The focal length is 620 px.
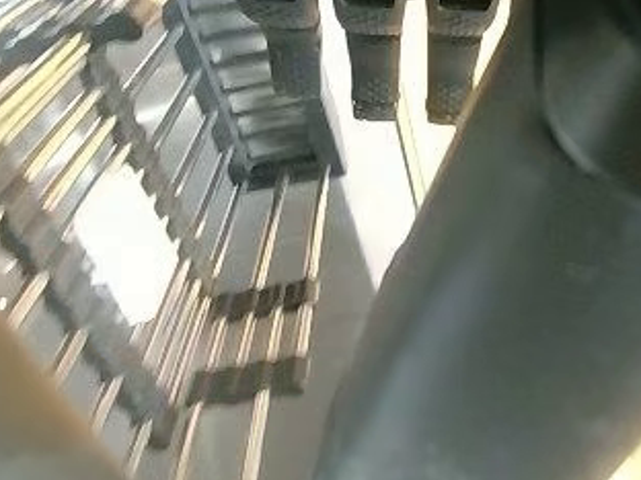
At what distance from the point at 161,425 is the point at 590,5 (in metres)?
0.320

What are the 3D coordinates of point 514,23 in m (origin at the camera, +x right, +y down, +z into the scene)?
(0.019, -0.021, 0.057)

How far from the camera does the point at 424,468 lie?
0.082m

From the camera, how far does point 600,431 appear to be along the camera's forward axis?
0.069 meters

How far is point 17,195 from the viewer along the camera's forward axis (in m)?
0.271

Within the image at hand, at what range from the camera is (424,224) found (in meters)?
0.069

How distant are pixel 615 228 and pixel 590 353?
1.5 cm

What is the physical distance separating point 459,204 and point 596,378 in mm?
24

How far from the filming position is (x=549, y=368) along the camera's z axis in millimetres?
64

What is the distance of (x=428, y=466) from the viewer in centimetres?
8.2

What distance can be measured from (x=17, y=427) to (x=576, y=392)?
0.084 metres

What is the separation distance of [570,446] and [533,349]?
15mm

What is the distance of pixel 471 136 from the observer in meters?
0.061

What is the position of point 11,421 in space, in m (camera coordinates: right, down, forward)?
(-0.045, 0.026, 0.108)

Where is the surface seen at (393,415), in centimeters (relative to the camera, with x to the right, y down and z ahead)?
(0.9, 2.2, 8.0)

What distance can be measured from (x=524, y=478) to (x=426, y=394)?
1.7cm

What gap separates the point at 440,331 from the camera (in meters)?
0.068

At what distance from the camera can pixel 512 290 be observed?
0.061 meters
